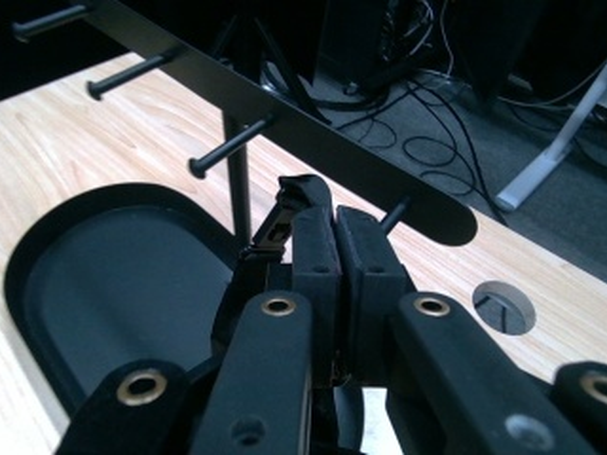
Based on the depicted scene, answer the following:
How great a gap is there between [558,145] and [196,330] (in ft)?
4.964

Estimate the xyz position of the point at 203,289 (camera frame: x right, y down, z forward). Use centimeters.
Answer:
(-7.9, 4.9, 32.5)

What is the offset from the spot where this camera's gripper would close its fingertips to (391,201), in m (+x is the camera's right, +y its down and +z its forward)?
(0.025, -0.016, 0.039)

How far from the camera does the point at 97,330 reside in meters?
0.296

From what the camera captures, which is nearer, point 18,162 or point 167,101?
point 18,162

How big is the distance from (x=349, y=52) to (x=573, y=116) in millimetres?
803

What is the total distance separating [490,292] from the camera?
1.140 feet

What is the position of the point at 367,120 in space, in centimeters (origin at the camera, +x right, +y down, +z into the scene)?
(24.8, -42.0, 162.0)

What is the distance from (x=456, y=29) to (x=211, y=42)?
97.7 cm

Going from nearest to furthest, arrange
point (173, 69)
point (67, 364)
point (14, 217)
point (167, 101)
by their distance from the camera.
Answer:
point (173, 69) → point (67, 364) → point (14, 217) → point (167, 101)

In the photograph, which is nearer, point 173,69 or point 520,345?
point 173,69

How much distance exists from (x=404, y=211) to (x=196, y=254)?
23.8 cm

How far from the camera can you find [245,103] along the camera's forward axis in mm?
178

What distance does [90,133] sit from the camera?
44.5 centimetres

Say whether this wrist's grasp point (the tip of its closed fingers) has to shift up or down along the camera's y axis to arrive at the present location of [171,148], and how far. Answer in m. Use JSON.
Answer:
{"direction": "up", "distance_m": 0.091}

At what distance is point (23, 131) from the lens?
0.439 metres

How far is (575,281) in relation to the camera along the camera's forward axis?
35.7 cm

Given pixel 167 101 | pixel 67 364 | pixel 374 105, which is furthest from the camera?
pixel 374 105

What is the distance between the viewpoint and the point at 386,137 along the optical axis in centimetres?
155.7

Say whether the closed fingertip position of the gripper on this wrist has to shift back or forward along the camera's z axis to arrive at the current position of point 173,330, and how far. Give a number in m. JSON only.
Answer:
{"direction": "forward", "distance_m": 0.187}

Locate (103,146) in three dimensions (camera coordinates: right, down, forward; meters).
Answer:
(-0.212, -0.085, 0.432)

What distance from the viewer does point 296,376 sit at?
0.055 metres

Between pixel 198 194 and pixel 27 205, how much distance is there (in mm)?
154

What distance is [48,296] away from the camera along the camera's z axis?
312mm

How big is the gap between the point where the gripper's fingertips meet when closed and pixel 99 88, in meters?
0.132

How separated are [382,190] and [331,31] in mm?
1601

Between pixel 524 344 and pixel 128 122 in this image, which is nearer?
pixel 524 344
